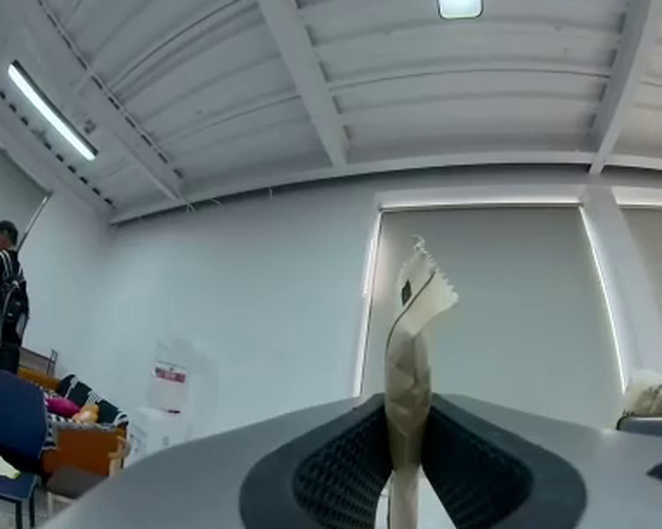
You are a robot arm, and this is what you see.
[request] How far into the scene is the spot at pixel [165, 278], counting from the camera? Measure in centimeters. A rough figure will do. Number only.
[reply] 256
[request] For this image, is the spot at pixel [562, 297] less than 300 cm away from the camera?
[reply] yes
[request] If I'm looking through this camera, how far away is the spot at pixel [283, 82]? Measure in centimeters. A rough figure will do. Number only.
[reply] 168
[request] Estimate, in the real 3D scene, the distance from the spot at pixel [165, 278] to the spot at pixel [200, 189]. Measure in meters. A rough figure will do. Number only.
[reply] 0.95
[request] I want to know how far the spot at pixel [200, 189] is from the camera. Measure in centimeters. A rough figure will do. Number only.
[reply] 272
